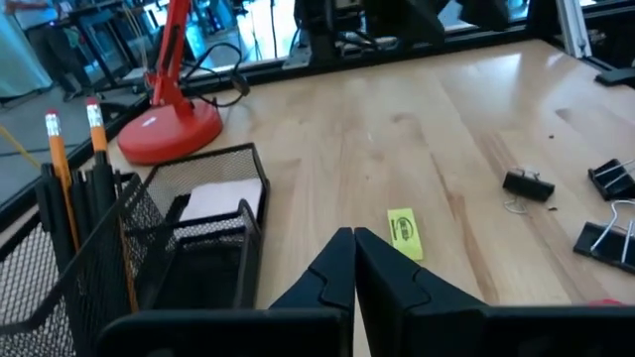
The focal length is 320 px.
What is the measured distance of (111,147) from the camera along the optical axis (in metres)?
0.516

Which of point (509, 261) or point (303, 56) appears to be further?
point (303, 56)

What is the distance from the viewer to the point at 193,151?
0.448m

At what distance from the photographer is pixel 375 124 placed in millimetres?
409

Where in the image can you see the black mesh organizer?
(189, 238)

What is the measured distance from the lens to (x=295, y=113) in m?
0.486

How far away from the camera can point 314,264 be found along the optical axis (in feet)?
0.254

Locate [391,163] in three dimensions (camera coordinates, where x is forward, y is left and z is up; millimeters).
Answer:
(336, -74, 21)

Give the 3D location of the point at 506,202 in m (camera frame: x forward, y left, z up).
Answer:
(0.260, -0.151, -0.016)

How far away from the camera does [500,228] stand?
24.1 centimetres

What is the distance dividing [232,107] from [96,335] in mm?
440

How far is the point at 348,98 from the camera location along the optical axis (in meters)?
0.494

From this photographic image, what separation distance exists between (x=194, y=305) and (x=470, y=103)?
1.258 feet

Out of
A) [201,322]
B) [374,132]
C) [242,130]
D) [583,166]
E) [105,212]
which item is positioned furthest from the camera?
[242,130]

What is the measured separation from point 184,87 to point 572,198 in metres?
0.632

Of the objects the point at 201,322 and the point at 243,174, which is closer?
the point at 201,322

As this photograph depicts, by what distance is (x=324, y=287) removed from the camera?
2.57 inches

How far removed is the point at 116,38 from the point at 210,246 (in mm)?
4335
